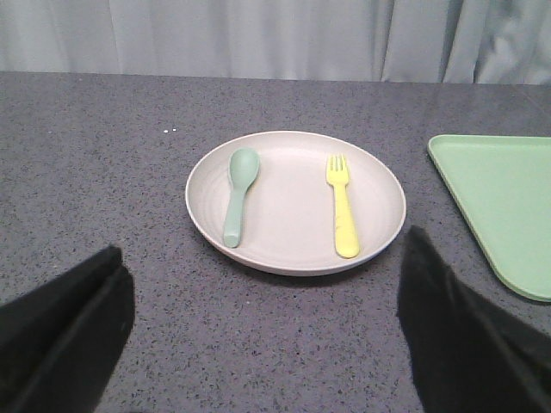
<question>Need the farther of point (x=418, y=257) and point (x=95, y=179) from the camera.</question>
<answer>Point (x=95, y=179)</answer>
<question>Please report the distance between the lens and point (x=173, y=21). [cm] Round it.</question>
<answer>About 67 centimetres</answer>
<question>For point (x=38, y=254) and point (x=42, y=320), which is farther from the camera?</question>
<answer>Point (x=38, y=254)</answer>
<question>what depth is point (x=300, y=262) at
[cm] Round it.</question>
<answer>About 40 centimetres</answer>
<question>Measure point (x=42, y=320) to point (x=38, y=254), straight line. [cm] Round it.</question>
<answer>About 38 centimetres</answer>
